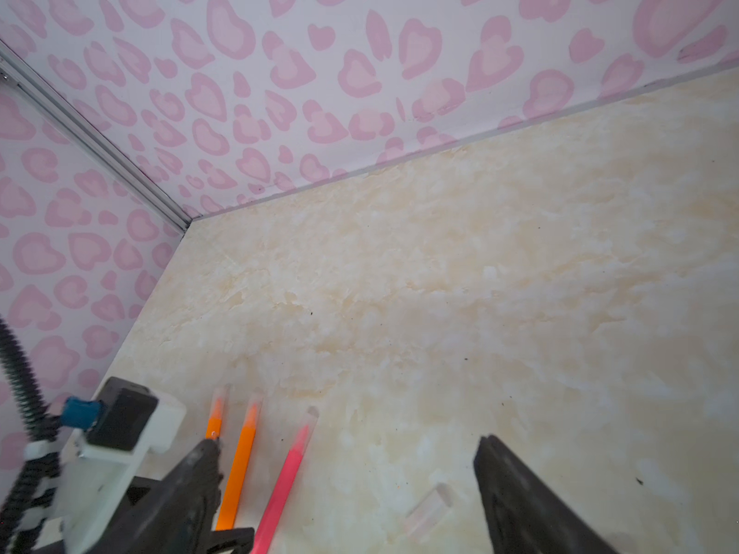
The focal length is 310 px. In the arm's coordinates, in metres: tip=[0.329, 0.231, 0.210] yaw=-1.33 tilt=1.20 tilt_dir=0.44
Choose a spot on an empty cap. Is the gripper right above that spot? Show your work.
Empty cap: at (430, 510)
Spot straight below the gripper: (465, 510)
Offset right in the picture ≈ -0.026 m
Offset up in the picture ≈ 0.001 m
Picture right, in the arm's axes = (cos(yaw), sin(yaw)) = (cos(-1.33), sin(-1.33)) = (0.238, -0.971)
Picture up, in the arm's axes = (-sin(yaw), cos(yaw)) = (0.971, 0.238)
Move = offset right × picture right + offset up × picture up = -0.026 × (0.238, -0.971) + 0.001 × (0.971, 0.238) = (-0.005, 0.025) m
Goal = tip + move = (0.329, 0.231) + (-0.005, 0.025) = (0.324, 0.256) m
Length of the move = √((-0.005)² + 0.025²) = 0.025 m
Lined up (within 0.02 m)? 0.025 ≥ 0.02, so no
